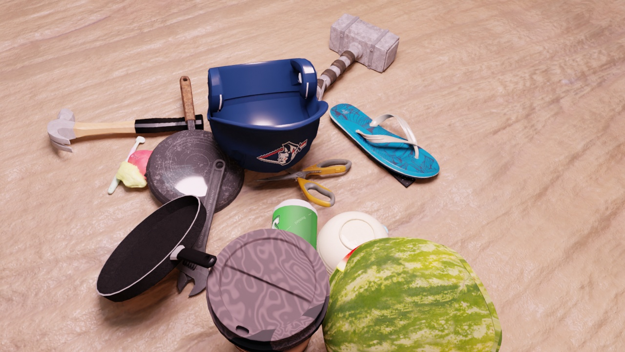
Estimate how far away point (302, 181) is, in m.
0.92
